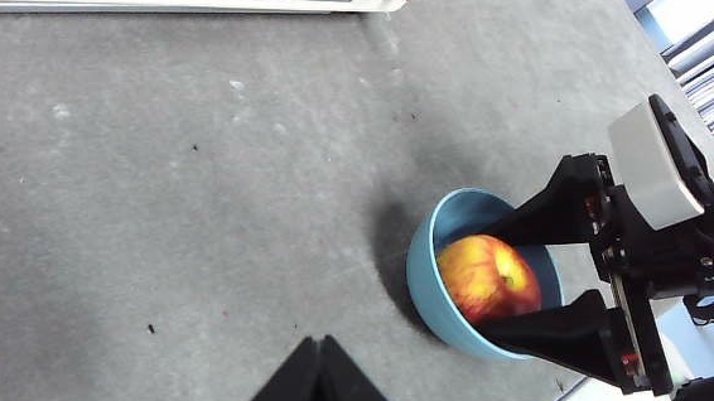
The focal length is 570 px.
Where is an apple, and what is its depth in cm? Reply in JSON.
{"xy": [491, 283], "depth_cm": 36.8}
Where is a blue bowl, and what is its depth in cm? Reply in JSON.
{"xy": [468, 209], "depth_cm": 43.0}
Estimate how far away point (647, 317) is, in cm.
31.1
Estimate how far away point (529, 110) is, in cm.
62.5
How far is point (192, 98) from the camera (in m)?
0.390
